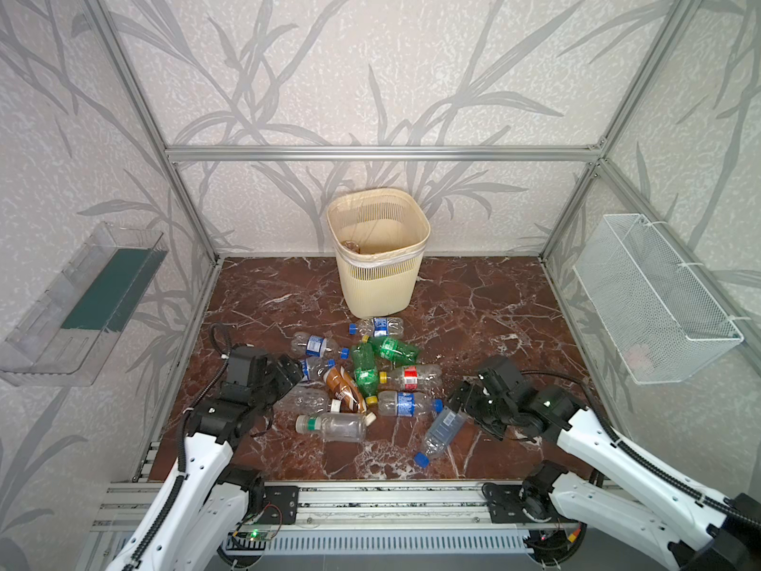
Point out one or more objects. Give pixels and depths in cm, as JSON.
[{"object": "small bottle blue cap", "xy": [374, 327], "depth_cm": 100.9}, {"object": "brown Nescafe coffee bottle", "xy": [339, 377], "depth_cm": 88.3}, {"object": "cream ribbed waste bin", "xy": [380, 237], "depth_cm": 110.5}]
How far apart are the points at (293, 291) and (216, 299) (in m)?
0.245
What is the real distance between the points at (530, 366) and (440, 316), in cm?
28.1
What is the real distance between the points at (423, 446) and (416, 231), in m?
0.546
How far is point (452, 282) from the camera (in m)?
1.172
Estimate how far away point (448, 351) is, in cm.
100.1
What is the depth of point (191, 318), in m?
1.136
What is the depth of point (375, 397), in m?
0.881
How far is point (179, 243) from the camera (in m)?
1.088
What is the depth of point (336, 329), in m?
1.050
